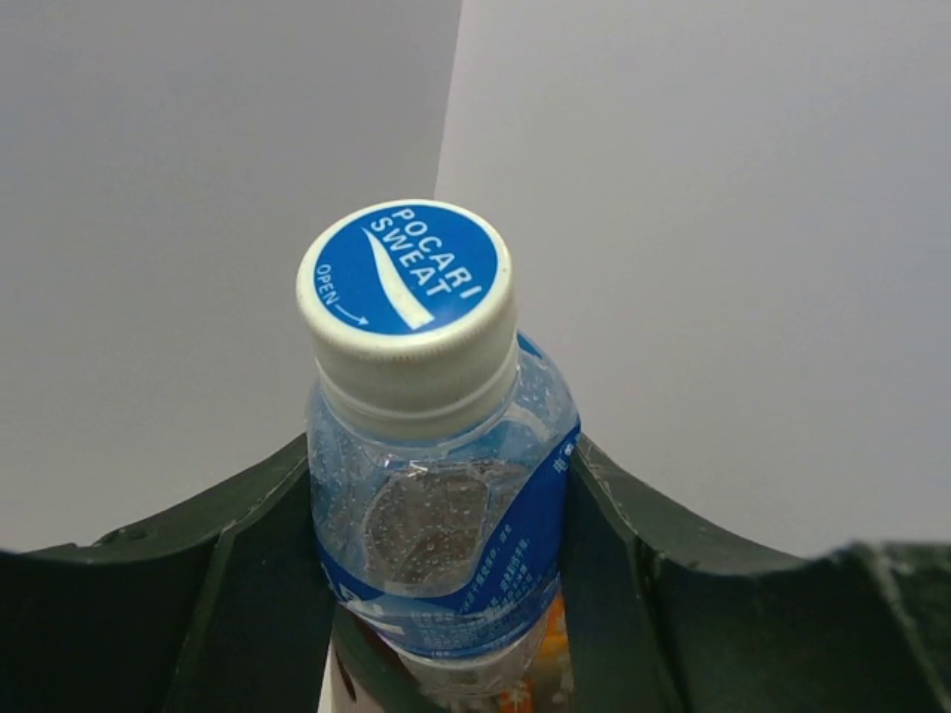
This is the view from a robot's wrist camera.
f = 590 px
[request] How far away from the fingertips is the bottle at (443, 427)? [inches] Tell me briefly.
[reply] 2.3 inches, roughly.
